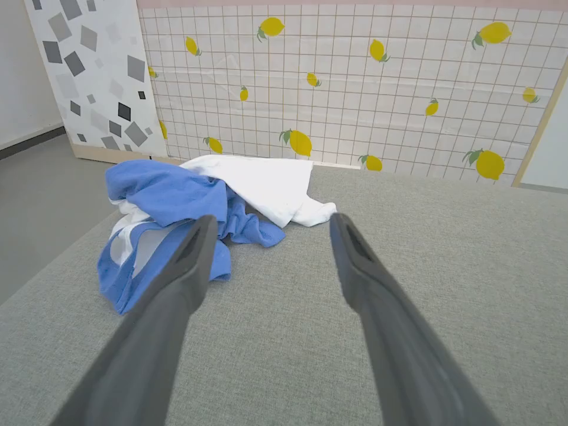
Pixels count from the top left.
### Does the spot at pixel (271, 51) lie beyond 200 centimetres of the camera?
no

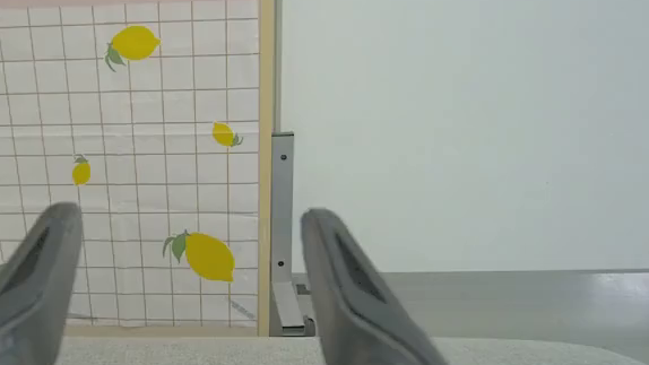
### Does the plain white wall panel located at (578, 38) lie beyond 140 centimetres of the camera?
no

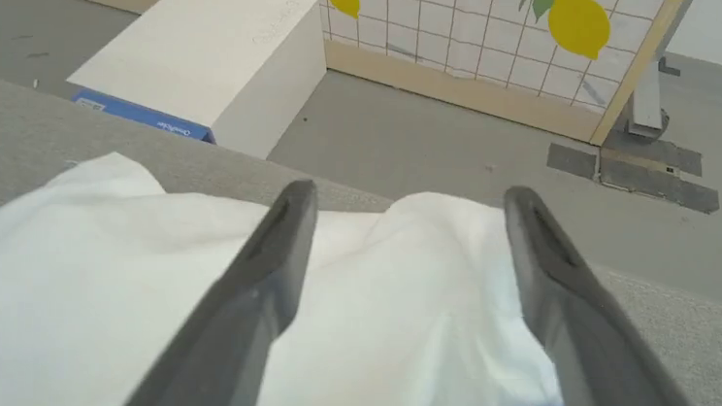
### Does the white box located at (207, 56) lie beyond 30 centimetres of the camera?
yes

